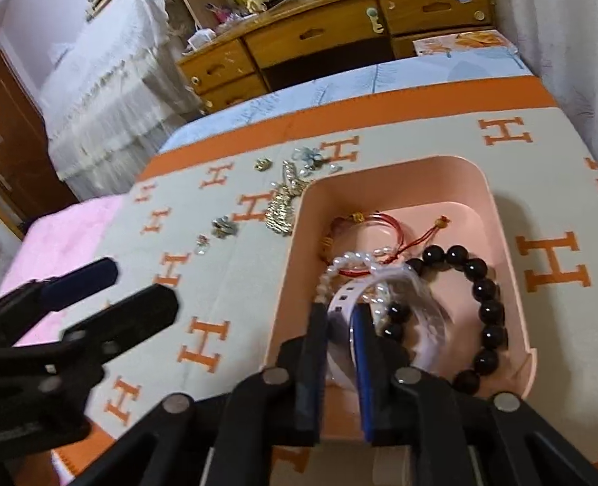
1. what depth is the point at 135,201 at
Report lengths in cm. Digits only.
50.1
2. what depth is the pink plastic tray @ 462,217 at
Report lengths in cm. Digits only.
21.1
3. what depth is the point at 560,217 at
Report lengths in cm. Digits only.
17.3
